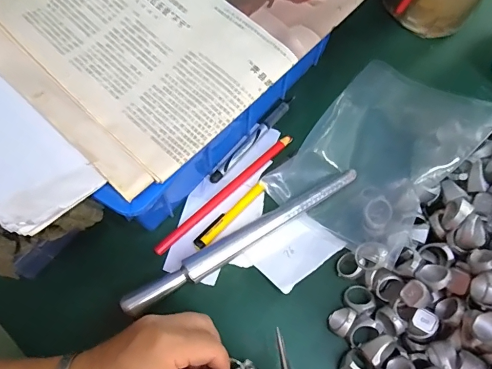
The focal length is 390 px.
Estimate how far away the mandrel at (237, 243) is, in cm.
34.4
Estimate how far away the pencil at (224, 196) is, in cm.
36.5
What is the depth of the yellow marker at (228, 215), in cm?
35.8
